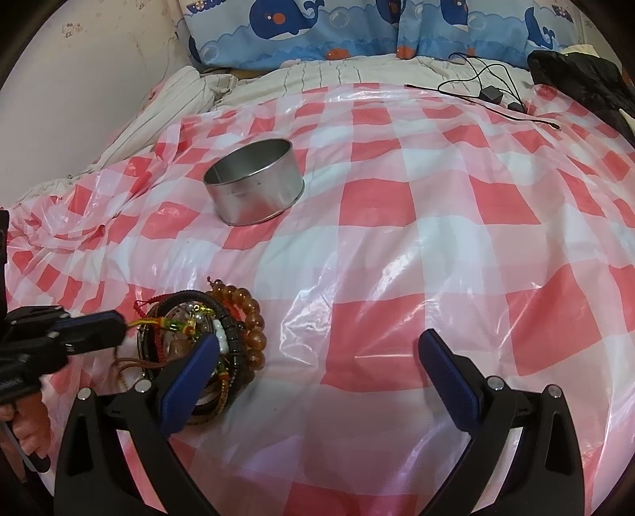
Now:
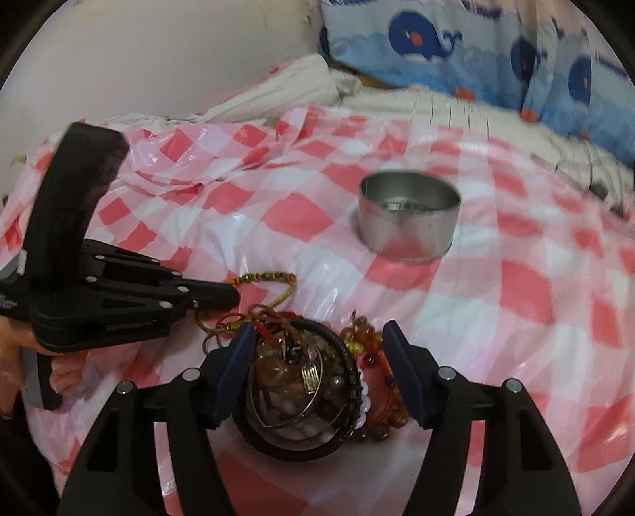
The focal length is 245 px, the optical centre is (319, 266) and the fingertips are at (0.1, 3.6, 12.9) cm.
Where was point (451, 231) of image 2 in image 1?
[297, 179]
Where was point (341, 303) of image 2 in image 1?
[201, 276]
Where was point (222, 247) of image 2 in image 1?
[121, 268]
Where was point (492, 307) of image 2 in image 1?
[330, 228]
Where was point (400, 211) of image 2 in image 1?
[236, 181]
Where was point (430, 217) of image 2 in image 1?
[255, 175]
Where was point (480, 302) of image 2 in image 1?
[317, 228]
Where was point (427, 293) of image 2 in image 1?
[269, 241]
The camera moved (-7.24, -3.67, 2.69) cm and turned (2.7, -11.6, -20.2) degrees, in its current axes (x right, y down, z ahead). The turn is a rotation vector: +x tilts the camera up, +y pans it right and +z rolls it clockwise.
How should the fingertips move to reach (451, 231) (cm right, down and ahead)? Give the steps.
Match in image 1: (297, 179)
Lens distortion: too large to triangulate
Depth by eye ≈ 19.3 cm
Right of the camera ≈ 11.8 cm
Down from the camera ≈ -3.1 cm
From the fingertips = (right, down, depth) − fingertips = (11.8, -3.1, 19.3) − (0.1, 3.6, 12.9) = (11.7, -6.7, 6.4) cm
Is that point where the fingertips would close? no
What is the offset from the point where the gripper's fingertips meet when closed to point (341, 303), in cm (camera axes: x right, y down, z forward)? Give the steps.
Match in image 1: (201, 276)
Lens distortion: too large to triangulate
Depth by eye ≈ 17.4 cm
Right of the camera = (x − centre x) × depth ÷ focal length = (341 − 319) × 17.4 ÷ 245 = 1.6 cm
Down from the camera = (y − centre y) × depth ÷ focal length = (303 − 266) × 17.4 ÷ 245 = 2.6 cm
From the fingertips = (right, down, depth) − fingertips = (1.6, 2.6, 17.4) − (0.1, 3.6, 12.9) = (1.5, -1.0, 4.5) cm
Is that point where the fingertips would close? no
